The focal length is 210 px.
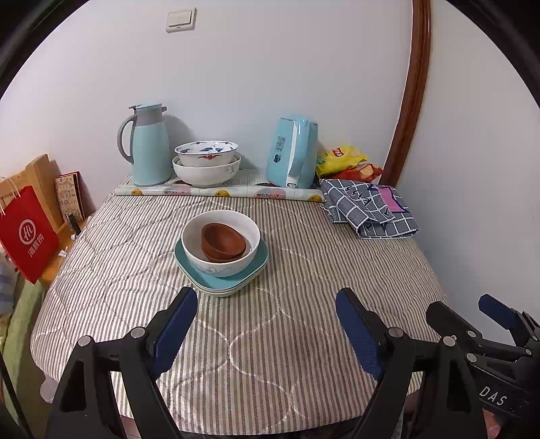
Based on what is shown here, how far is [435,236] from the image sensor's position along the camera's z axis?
0.511m

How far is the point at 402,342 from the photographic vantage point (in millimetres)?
66

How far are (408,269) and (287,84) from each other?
61.6 centimetres

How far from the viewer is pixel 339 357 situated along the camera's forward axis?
10.01 inches

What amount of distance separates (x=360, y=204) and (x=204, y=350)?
484mm

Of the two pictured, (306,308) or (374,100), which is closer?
(306,308)

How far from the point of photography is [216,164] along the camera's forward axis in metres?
0.496

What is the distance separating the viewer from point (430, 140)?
48.7cm

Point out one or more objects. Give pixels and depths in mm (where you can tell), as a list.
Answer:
- teal thermos jug (147,145): 461 mm
- white bowl (202,257)
- blue kettle (293,152): 503 mm
- folded checked cloth (367,210)
- red paper bag (27,232)

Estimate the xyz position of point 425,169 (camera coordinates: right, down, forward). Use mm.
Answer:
(549, -228, 538)

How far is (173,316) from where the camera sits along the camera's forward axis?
0.284 ft

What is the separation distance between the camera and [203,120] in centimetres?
56.0

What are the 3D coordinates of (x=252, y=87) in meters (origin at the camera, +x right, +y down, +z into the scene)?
(-0.042, -0.446, 0.512)

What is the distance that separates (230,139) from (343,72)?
44.7 centimetres

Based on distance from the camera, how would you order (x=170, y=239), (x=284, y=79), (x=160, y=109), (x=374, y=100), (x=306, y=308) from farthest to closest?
(x=374, y=100)
(x=284, y=79)
(x=160, y=109)
(x=170, y=239)
(x=306, y=308)

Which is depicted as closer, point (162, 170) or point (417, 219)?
point (162, 170)

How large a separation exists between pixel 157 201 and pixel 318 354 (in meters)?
0.502

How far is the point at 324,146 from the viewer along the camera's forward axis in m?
0.660
